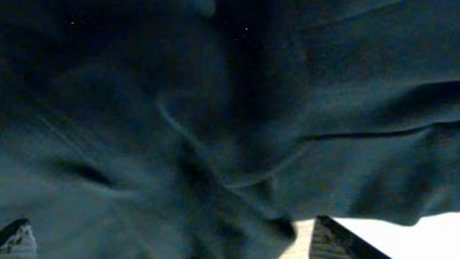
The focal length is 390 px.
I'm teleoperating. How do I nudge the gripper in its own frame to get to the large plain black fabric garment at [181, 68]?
Right: 0.3cm / up: 2.0cm / forward: 6.5cm
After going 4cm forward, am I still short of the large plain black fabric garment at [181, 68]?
Yes
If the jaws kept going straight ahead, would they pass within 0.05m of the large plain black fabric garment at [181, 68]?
Yes
